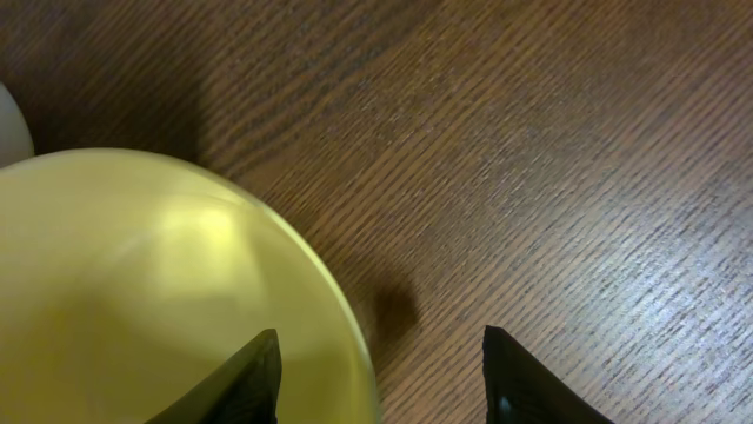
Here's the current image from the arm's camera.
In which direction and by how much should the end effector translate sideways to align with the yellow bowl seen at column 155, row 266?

Left: 7.2 cm.

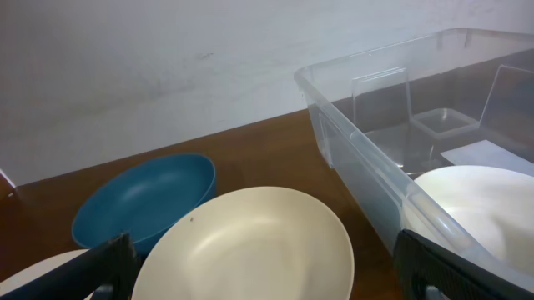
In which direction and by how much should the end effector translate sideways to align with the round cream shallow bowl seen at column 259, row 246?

Left: 1.0 cm.

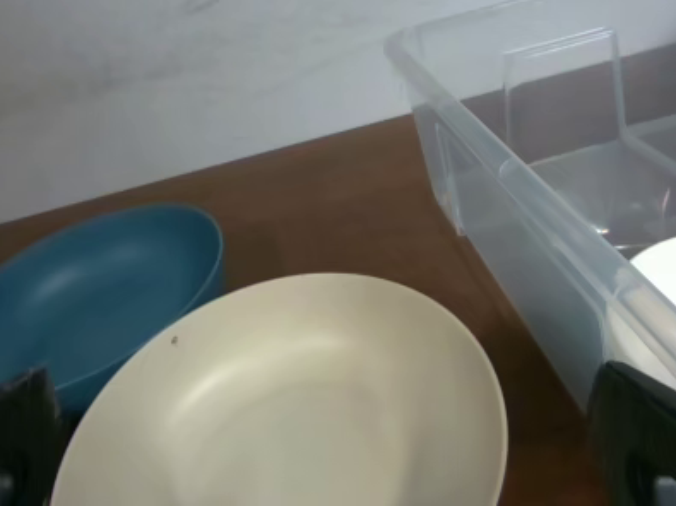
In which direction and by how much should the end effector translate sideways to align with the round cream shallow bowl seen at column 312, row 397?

Left: 1.0 cm.

